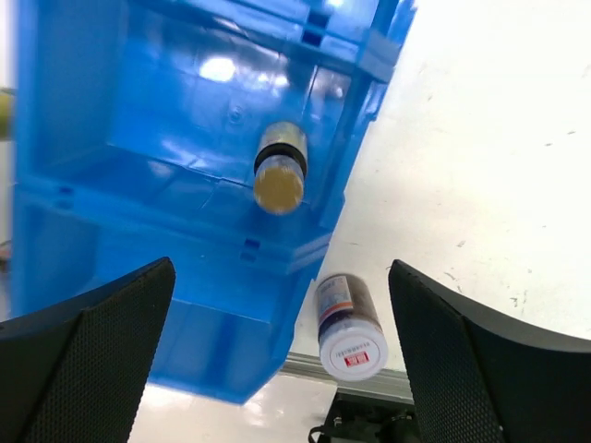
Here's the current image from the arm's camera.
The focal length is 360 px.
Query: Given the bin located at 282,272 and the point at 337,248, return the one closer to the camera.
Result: the bin located at 282,272
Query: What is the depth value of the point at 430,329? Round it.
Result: ~10 cm
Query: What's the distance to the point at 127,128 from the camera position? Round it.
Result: ~34 cm
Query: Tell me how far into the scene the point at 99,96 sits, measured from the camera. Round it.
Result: ~30 cm
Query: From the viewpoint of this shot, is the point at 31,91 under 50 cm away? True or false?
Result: true
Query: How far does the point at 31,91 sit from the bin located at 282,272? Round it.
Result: ~20 cm
